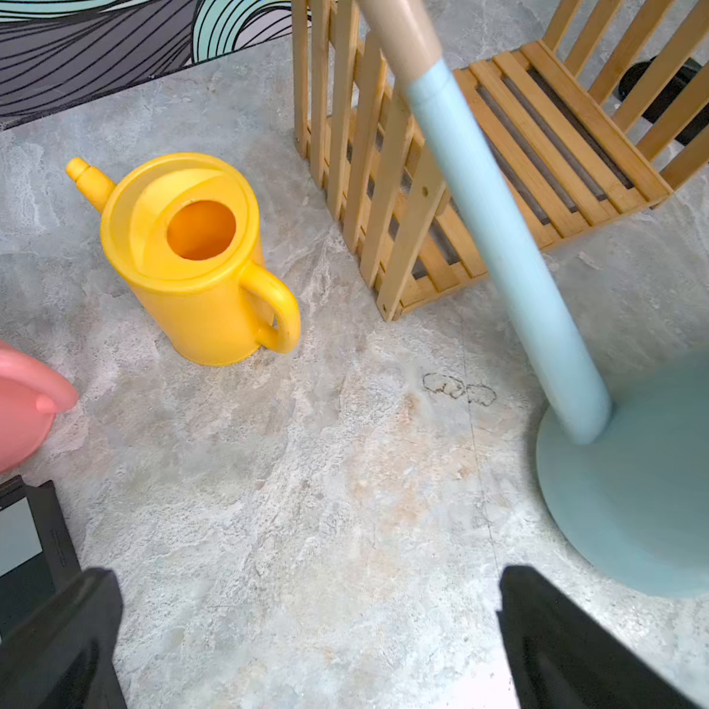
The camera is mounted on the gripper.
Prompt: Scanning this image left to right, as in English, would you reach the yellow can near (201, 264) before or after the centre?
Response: before

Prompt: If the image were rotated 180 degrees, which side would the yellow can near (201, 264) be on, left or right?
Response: right

